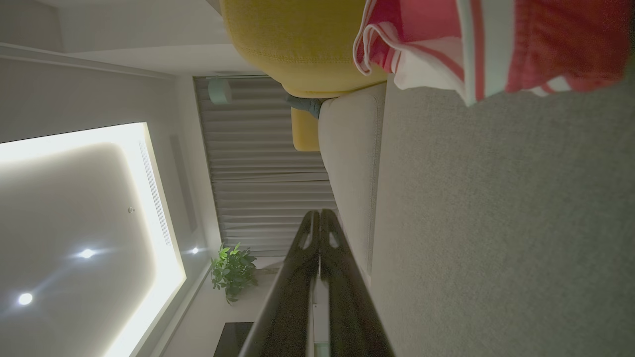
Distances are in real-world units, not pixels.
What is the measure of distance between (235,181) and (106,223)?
1.795 m

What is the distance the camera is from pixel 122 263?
8.511ft

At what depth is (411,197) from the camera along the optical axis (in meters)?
0.265

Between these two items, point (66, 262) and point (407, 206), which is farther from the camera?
point (66, 262)

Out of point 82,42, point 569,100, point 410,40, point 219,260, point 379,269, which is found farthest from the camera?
point 219,260

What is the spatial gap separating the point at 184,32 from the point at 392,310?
2010mm

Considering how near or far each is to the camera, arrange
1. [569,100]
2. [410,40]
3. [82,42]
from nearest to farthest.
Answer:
[569,100] → [410,40] → [82,42]

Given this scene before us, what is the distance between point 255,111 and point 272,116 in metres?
0.254

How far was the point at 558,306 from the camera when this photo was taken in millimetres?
116

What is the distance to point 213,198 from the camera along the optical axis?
3992 mm

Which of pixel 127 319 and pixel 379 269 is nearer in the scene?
pixel 379 269

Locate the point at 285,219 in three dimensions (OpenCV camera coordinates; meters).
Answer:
(-0.549, 0.368, 4.188)

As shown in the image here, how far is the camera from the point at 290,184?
13.064ft

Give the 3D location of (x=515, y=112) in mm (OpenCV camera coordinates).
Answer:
(111, -48, 135)

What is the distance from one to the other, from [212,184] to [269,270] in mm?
1655

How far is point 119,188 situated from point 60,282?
1049 mm

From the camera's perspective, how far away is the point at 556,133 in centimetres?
11.3

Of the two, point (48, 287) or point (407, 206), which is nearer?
point (407, 206)

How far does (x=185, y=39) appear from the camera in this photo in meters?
1.587

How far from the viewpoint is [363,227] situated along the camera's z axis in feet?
2.300

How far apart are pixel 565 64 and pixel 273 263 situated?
4249 mm

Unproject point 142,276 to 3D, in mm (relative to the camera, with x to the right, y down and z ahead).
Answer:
(-2121, 950, 2906)

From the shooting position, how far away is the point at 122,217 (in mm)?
2623
